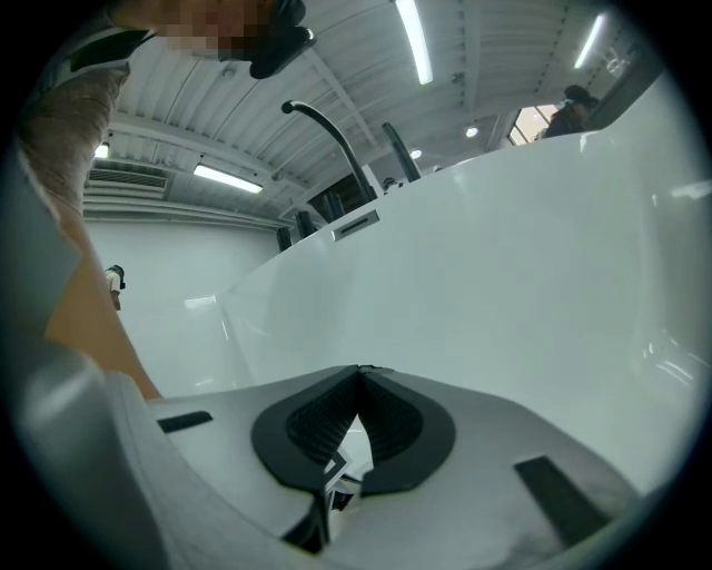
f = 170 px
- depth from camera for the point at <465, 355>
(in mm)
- It's 240 millimetres away.
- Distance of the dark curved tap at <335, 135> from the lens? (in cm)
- It's about 36.0 centimetres away.
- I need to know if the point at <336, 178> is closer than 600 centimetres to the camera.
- Yes
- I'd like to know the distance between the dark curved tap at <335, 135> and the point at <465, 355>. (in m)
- About 0.580 metres apart.
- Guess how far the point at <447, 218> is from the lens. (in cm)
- The point at <447, 218> sits about 25.5 centimetres away.
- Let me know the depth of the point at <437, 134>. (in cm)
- Somewhere near 226.7 centimetres.
